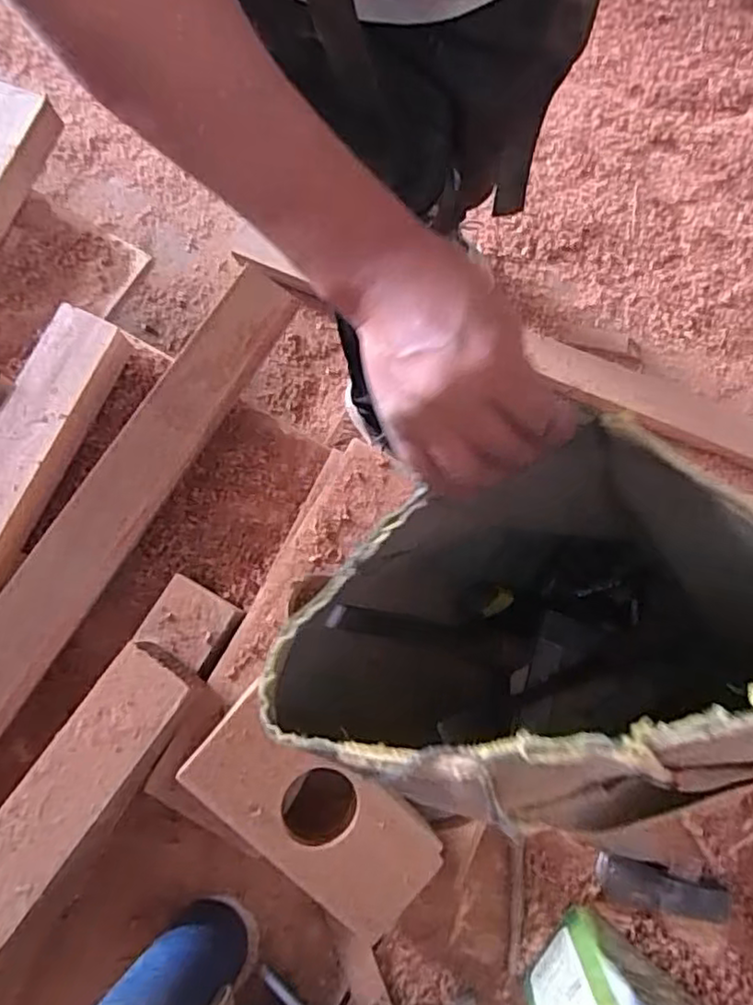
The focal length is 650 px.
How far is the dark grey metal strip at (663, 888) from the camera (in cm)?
64.6
